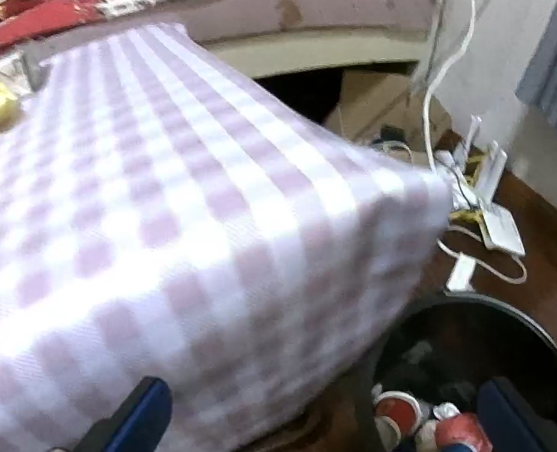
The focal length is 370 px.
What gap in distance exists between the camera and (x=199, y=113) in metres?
0.22

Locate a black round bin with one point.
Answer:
(555, 341)

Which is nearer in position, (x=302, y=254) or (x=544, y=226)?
(x=302, y=254)

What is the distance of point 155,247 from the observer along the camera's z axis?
0.14 meters

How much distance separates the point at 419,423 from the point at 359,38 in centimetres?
81.6

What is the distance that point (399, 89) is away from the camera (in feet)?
3.14

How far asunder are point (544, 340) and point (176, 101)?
0.41 metres

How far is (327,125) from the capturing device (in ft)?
3.31

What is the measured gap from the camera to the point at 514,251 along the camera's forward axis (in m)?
0.69

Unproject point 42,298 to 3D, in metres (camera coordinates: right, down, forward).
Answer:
(-0.096, 0.025, 0.124)

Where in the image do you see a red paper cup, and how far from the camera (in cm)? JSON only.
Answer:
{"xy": [396, 410], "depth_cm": 40.6}

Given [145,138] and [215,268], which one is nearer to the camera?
[215,268]

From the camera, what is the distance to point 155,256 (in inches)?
5.40

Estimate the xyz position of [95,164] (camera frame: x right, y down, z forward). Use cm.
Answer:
(-10.6, -3.8, 19.2)

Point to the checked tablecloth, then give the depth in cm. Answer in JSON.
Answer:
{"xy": [122, 239], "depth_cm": 14.3}

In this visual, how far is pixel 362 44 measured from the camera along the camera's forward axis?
0.81 meters

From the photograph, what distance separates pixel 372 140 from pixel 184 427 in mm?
918

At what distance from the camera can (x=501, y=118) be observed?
80.7cm

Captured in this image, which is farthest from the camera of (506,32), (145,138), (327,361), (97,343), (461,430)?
(506,32)

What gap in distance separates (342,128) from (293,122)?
2.676ft
